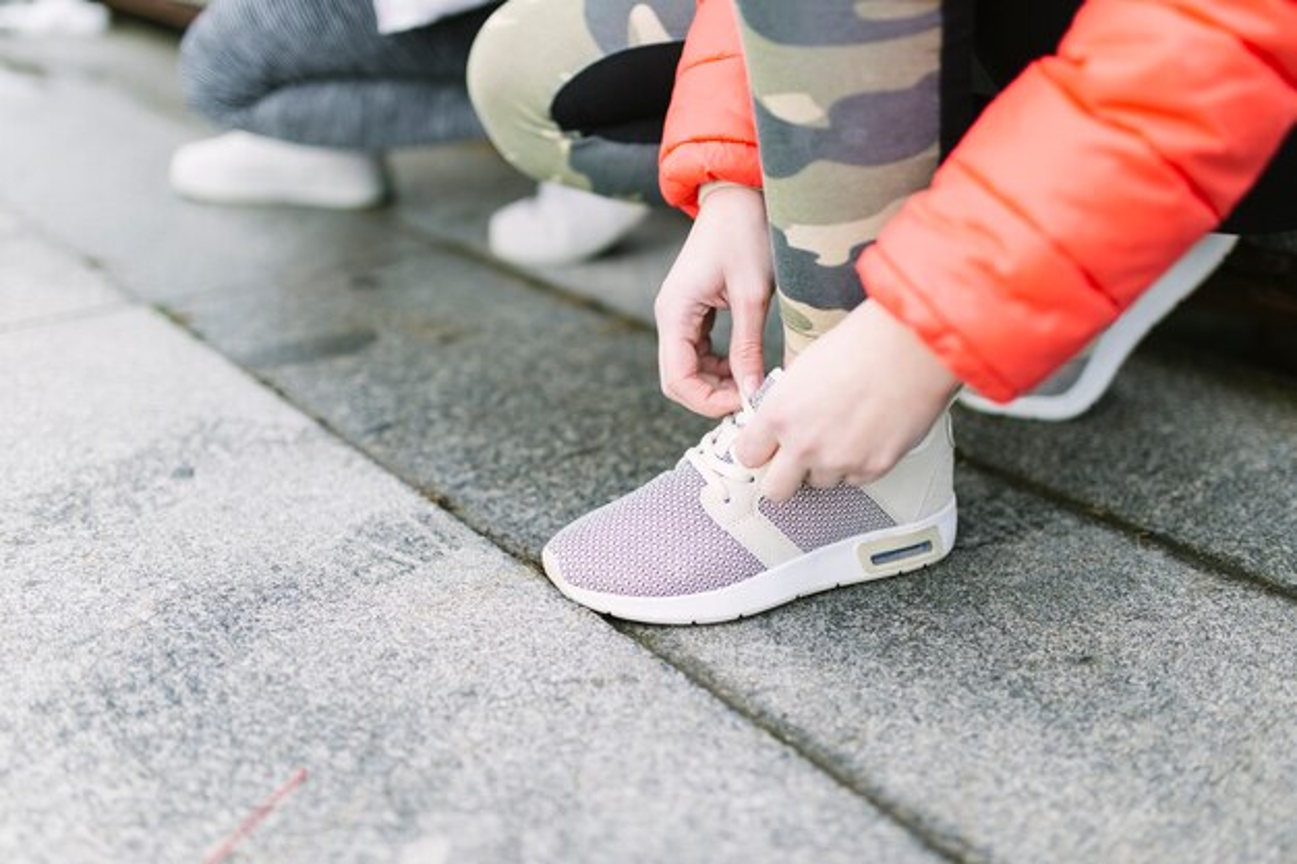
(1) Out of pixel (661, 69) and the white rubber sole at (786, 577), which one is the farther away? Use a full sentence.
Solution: Looking at pixel (661, 69) and the white rubber sole at (786, 577), the one further back is pixel (661, 69).
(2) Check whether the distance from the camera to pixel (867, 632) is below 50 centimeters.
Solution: No
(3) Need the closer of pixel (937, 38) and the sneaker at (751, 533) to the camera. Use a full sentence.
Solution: Of pixel (937, 38) and the sneaker at (751, 533), the camera is closer to pixel (937, 38).
